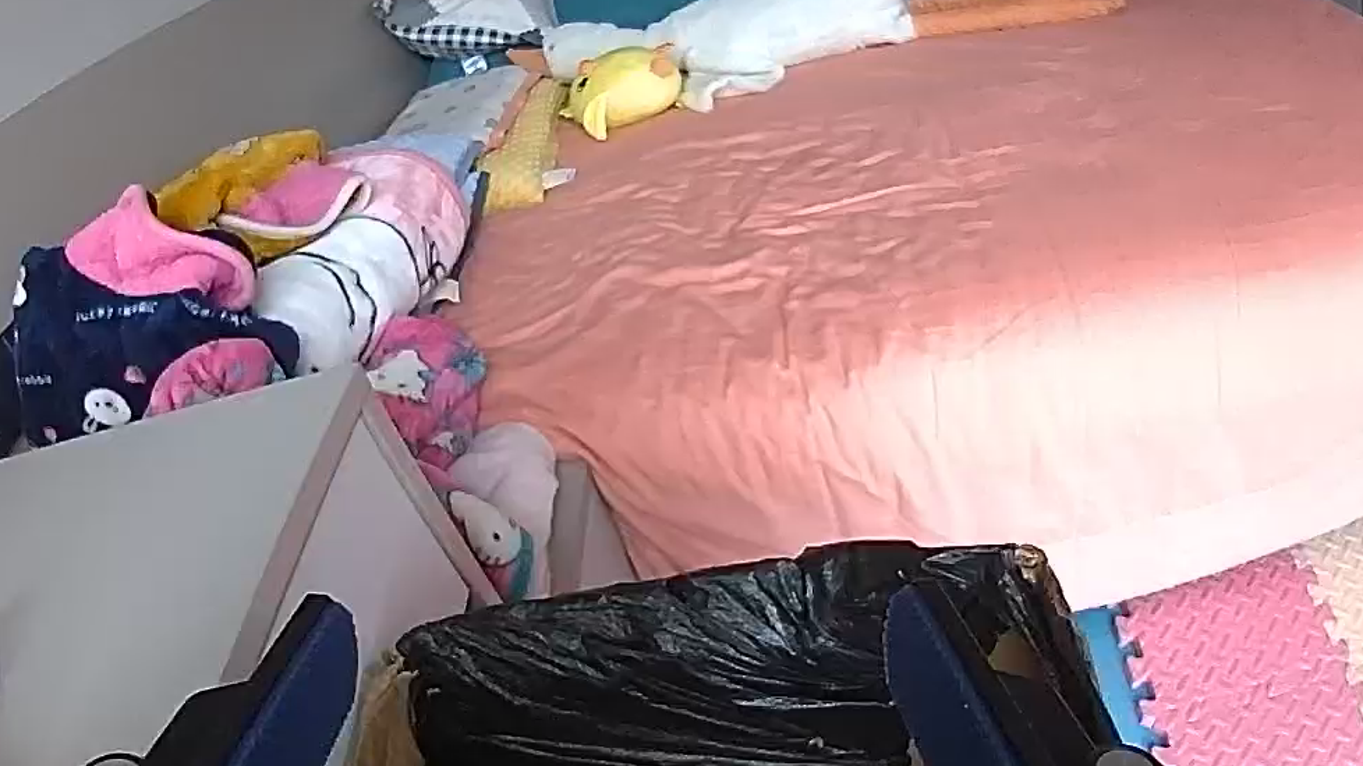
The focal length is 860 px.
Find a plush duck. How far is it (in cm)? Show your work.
Position in the image: (632, 82)
Edge pixels: (564, 115), (675, 62)
Size in the image = sqrt((675 - 564)^2 + (115 - 62)^2) = 123 px
Physical size ≈ 21.7 cm
Depth = focal length * physical size / size in the image = 860 * 21.7 / 123 = 151.7 cm
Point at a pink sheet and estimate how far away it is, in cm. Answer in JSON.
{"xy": [1165, 290], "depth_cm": 73.1}
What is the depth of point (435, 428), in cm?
81.1
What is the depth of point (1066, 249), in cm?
81.8
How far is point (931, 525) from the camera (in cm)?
84.9
